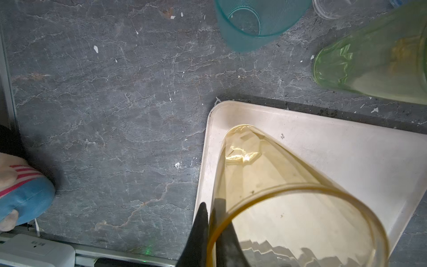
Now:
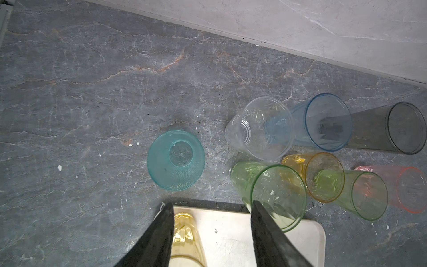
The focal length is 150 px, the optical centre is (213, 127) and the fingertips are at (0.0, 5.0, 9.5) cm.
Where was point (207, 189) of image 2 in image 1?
[276, 84]
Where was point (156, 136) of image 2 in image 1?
[206, 2]
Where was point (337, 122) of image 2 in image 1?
out of view
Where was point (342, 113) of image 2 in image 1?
out of view
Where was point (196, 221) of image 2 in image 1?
[257, 122]
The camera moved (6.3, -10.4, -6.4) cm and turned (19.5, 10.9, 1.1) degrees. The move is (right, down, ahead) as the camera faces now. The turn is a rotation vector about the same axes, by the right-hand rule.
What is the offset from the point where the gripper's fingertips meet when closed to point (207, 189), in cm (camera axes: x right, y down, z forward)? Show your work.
Match in image 1: (276, 84)
Lens distortion: small, but non-square pixels can throw off triangulation
Estimated depth ≈ 32.2 cm
Right of the camera ≈ -1.2 cm
Down from the camera ≈ 12.4 cm
From the fingertips = (right, down, depth) - fingertips = (-1.2, 12.4, 32.2) - (0.0, 5.0, 9.5) = (-1.2, 7.4, 22.7) cm
Would closing now pinch that exact spot? no
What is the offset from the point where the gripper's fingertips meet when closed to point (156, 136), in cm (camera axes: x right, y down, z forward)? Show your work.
Match in image 1: (206, 2)
Lens distortion: small, but non-square pixels can throw off triangulation
Estimated depth ≈ 31.6 cm
Right of the camera ≈ -12.0 cm
Down from the camera ≈ 1.7 cm
From the fingertips = (right, down, depth) - fingertips = (-12.0, 1.7, 31.6) - (0.0, 5.0, 9.5) = (-12.0, -3.3, 22.1) cm
Would closing now pinch that exact spot? no
